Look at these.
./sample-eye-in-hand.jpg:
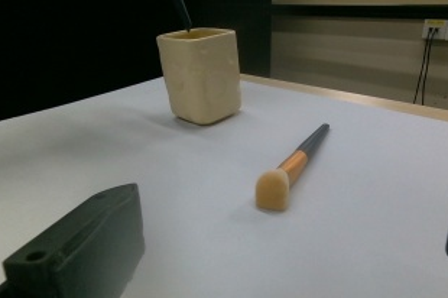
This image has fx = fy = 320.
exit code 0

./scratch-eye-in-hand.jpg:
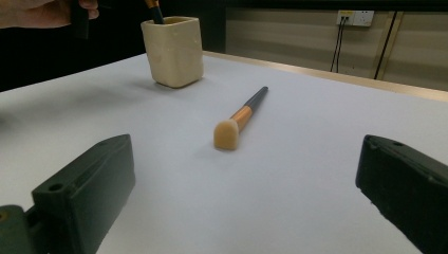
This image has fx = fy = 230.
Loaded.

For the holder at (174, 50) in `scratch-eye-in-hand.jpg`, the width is 93 millimeters.
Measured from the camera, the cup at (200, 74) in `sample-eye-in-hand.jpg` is 375 millimeters away.
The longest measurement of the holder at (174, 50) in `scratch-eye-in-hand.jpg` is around 136 millimeters.
